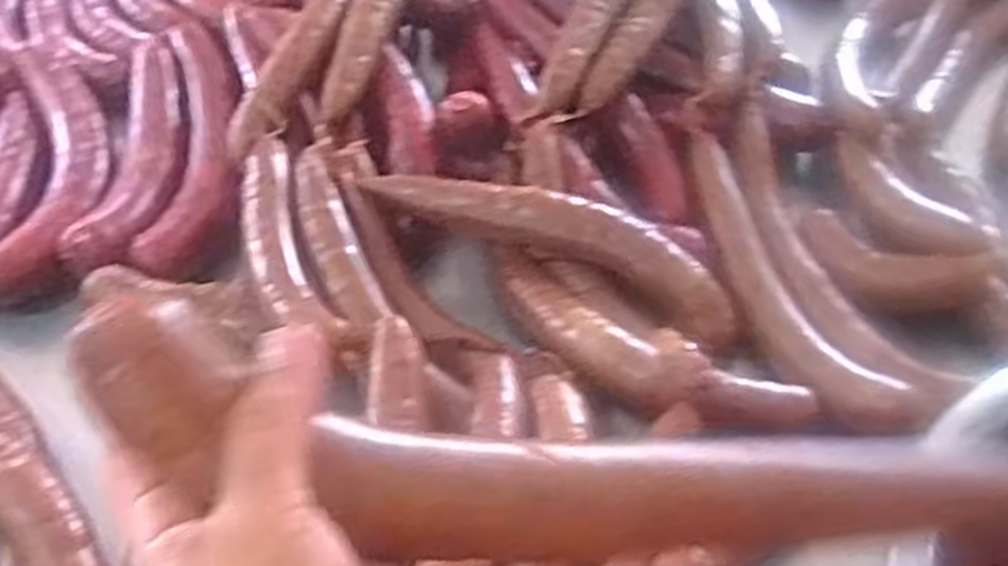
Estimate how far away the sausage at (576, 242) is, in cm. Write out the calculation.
Edges: (365, 177), (736, 339)
Physical size ≈ 26.9 cm
Apparent size = √((736 − 365)² + (339 − 177)²) = 405 px
Focal length ≈ 1030 px
Distance from the camera = focal length × physical size ÷ apparent size = 1030 × 26.9 ÷ 405 = 68.4 cm
